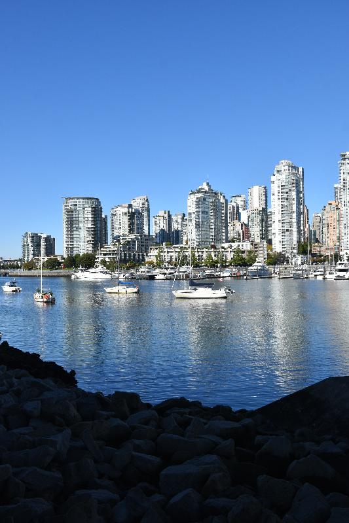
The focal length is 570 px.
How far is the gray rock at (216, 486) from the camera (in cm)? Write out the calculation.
Edges: (203, 485), (230, 485)
Real size ≈ 27.1 cm
Size in the image = 230 - 203 = 27 px
Depth = focal length × real size / size in the image = 570 × 27.1 / 27 = 572.1 cm
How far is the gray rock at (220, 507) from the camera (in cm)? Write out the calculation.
Edges: (203, 504), (233, 504)
Real size ≈ 28.9 cm
Size in the image = 233 - 203 = 30 px
Depth = focal length × real size / size in the image = 570 × 28.9 / 30 = 549.1 cm
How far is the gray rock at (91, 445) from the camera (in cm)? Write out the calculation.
Edges: (83, 431), (101, 460)
Real size ≈ 41.7 cm
Size in the image = √((101 - 83)² + (460 - 431)²) = 34 px
Depth = focal length × real size / size in the image = 570 × 41.7 / 34 = 699.1 cm
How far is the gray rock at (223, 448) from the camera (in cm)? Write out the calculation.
Edges: (214, 450), (235, 450)
Real size ≈ 26.3 cm
Size in the image = 235 - 214 = 21 px
Depth = focal length × real size / size in the image = 570 × 26.3 / 21 = 713.9 cm
